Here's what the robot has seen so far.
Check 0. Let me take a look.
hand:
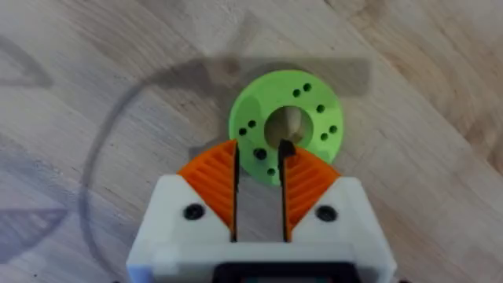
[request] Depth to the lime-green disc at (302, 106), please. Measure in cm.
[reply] 21.1 cm
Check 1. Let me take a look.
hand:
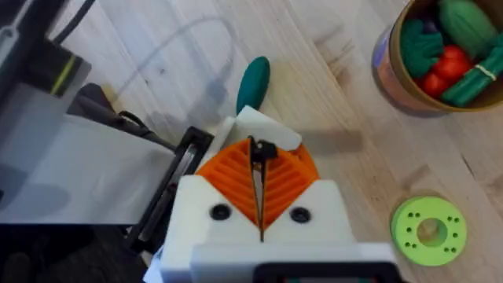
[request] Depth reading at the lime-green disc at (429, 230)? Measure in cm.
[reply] 38.2 cm
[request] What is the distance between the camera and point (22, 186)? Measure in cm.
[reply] 12.9 cm
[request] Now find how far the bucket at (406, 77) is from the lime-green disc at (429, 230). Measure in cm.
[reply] 22.1 cm
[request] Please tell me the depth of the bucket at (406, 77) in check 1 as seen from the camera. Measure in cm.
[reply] 29.1 cm
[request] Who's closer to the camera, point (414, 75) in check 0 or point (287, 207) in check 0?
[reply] Point (287, 207) in check 0
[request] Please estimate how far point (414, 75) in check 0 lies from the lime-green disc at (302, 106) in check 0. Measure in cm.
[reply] 10.5 cm
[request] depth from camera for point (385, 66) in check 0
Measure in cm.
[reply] 23.3 cm
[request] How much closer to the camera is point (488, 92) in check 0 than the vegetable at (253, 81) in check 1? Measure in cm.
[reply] 11.7 cm
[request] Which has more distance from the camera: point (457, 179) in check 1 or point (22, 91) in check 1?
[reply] Point (457, 179) in check 1
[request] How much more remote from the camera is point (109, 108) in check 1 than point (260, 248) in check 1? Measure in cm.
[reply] 29.2 cm
